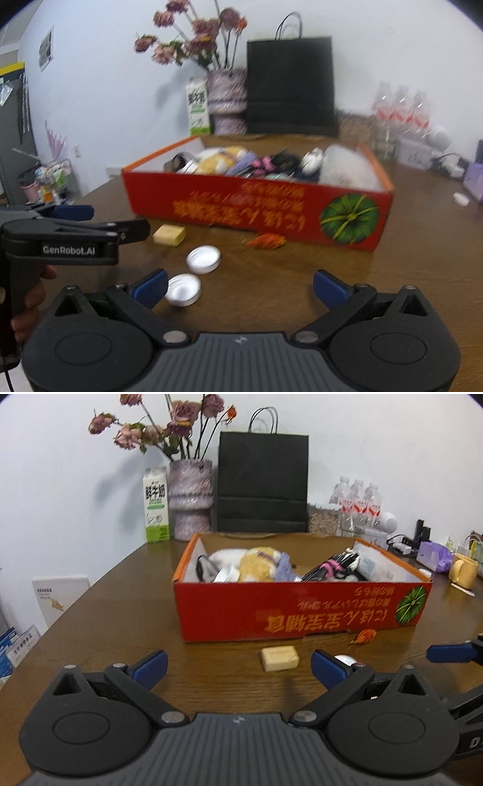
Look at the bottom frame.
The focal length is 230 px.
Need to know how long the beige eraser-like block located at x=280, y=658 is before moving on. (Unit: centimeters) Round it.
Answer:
about 4 cm
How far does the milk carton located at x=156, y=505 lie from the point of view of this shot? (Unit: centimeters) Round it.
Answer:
about 59 cm
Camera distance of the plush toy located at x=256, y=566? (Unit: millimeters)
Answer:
about 296 mm
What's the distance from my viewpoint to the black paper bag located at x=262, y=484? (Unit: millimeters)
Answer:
about 560 mm
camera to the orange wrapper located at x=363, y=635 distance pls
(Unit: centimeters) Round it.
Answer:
about 22 cm
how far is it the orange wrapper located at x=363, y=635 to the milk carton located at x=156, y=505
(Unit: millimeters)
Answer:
about 614 mm
